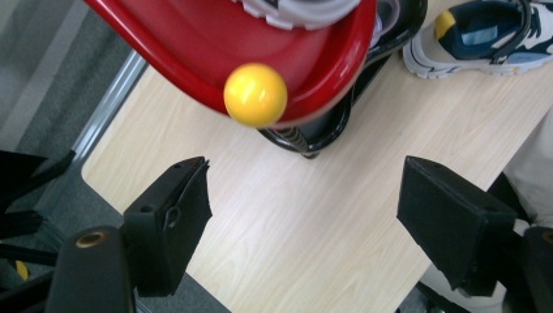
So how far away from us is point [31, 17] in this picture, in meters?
1.061 meters
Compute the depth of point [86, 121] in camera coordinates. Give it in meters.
1.245 meters
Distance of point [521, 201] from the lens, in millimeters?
567 millimeters
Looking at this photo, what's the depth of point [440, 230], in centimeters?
7.8 centimeters
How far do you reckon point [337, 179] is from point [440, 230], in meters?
0.391 meters
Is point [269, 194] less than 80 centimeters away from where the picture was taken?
yes
